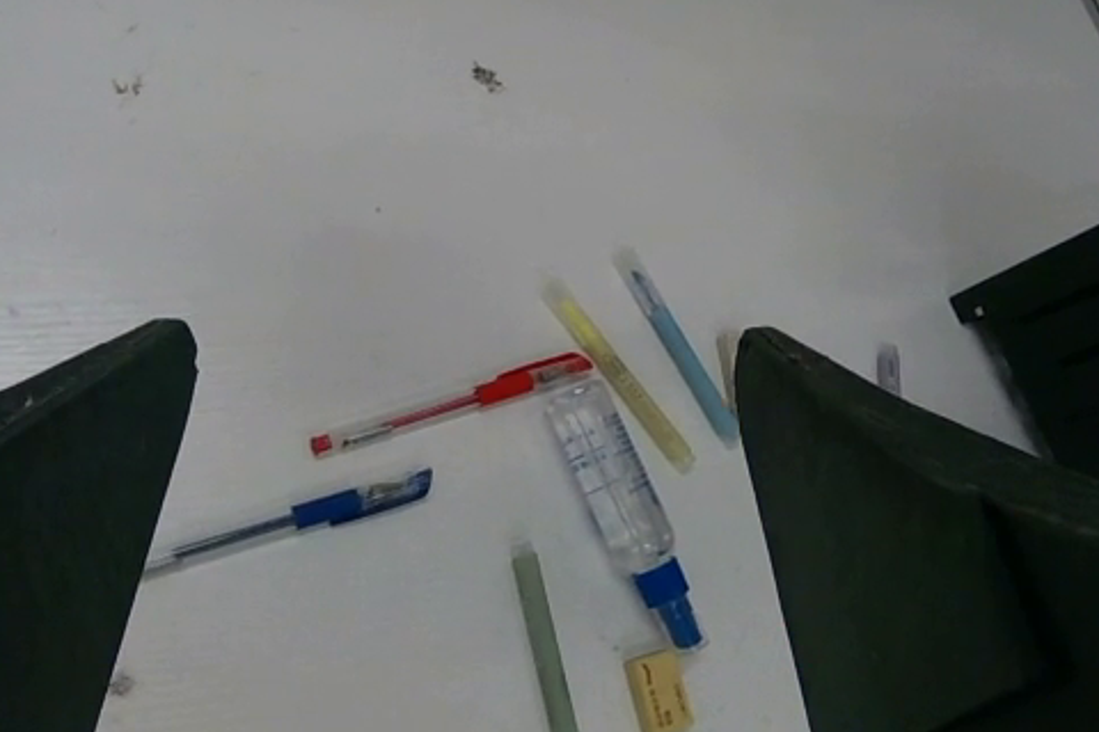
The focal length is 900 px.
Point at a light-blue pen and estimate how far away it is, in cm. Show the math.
Location: (630, 268)
Edge pixels: (619, 252), (736, 441)
Span in the image = √((736 − 619)² + (441 − 252)²) = 222 px
Physical span ≈ 12.0 cm
Distance = focal length × physical span / span in the image = 900 × 12.0 / 222 = 48.6 cm
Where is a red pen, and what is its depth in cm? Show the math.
Location: (509, 385)
Edge pixels: (311, 452), (589, 359)
Span in the image = √((589 − 311)² + (452 − 359)²) = 293 px
Physical span ≈ 14.9 cm
Distance = focal length × physical span / span in the image = 900 × 14.9 / 293 = 45.8 cm
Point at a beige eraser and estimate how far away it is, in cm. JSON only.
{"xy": [662, 703], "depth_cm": 39.7}
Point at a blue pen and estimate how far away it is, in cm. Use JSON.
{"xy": [351, 504], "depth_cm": 39.2}
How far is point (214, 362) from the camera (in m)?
0.406
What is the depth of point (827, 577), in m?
0.109
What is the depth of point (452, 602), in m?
0.396
